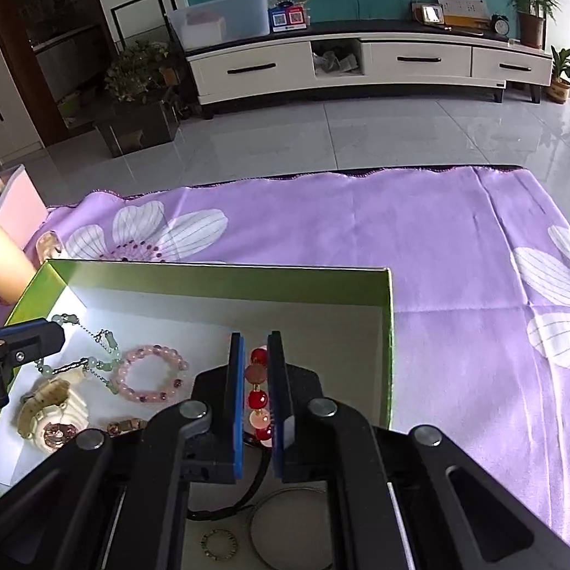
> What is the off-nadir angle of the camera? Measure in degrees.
39
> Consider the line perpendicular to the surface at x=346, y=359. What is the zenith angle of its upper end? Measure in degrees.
2
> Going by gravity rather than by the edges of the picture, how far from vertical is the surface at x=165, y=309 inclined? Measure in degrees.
3
